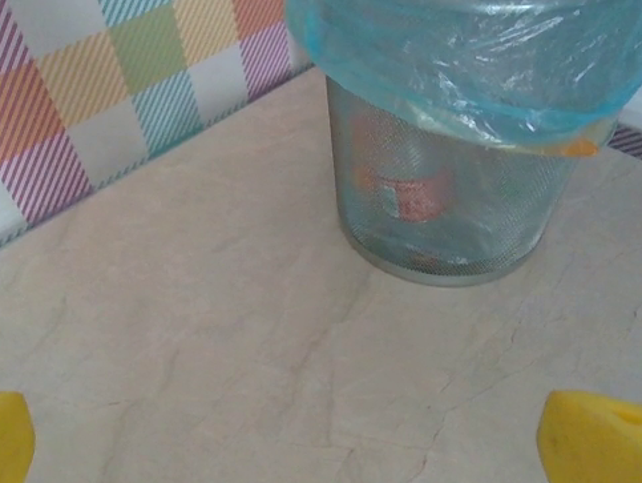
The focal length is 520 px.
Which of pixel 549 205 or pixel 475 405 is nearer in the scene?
pixel 475 405

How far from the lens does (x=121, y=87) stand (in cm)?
60.0

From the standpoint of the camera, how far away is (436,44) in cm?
30.9

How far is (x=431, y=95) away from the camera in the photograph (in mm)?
333

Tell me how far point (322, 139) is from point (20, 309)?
0.401 m

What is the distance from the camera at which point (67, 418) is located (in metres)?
0.424

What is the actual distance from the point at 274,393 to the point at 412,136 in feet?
0.772

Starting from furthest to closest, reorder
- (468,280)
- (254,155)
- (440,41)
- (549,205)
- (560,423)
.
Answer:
(254,155) > (468,280) > (549,205) > (440,41) > (560,423)

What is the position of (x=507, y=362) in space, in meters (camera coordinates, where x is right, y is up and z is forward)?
(0.155, -0.101, 0.454)

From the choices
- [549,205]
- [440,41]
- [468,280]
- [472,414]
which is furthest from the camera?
[468,280]

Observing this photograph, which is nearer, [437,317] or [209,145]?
[437,317]

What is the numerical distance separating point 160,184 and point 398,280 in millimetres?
310

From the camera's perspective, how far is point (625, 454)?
76 millimetres

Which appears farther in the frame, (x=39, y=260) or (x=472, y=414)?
(x=39, y=260)

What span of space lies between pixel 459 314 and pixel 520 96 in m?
0.222

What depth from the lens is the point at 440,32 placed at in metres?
0.303

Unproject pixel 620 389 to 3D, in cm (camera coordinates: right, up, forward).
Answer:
(23.8, -11.7, 43.7)

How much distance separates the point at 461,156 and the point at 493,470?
0.231m

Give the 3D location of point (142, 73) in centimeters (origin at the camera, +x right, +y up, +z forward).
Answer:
(-21.7, 20.4, 61.2)

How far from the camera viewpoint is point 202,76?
26.80 inches

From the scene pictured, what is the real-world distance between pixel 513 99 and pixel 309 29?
0.147 meters

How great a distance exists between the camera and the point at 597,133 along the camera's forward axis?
363 millimetres

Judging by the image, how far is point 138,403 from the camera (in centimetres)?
43.3
